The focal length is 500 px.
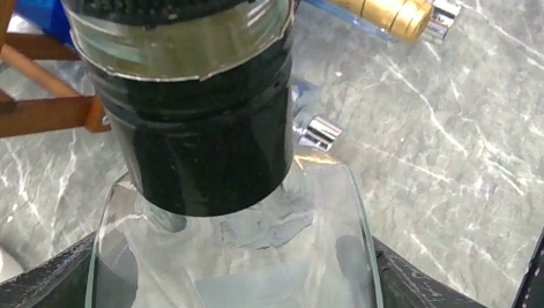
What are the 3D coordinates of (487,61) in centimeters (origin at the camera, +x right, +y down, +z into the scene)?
(20.5, -8.7, 48.1)

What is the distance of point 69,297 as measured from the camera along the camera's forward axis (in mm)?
99

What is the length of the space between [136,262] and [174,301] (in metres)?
0.013

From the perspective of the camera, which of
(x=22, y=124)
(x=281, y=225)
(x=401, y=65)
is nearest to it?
(x=281, y=225)

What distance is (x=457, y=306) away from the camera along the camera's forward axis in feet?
0.293

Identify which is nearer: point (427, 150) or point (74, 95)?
point (74, 95)

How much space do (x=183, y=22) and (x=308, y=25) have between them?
0.450m

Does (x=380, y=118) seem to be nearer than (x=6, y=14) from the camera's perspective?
No

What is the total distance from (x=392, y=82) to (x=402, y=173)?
97 mm

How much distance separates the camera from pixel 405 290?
99 mm

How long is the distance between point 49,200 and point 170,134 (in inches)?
14.13

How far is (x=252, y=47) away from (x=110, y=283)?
6.4cm

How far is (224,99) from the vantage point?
0.078 metres

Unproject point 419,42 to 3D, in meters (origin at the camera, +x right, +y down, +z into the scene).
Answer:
(0.143, -0.108, 0.493)

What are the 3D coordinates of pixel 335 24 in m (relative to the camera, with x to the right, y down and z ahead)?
(0.063, -0.128, 0.505)

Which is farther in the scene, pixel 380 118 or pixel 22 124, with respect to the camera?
pixel 380 118

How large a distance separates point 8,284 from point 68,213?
316mm

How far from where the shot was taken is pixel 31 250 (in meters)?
0.376

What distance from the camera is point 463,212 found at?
1.301 ft

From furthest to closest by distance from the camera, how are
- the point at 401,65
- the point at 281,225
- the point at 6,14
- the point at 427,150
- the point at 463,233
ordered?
1. the point at 401,65
2. the point at 427,150
3. the point at 463,233
4. the point at 6,14
5. the point at 281,225

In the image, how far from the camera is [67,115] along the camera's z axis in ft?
1.045

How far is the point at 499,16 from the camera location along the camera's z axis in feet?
1.684

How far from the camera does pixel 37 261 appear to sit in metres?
0.371
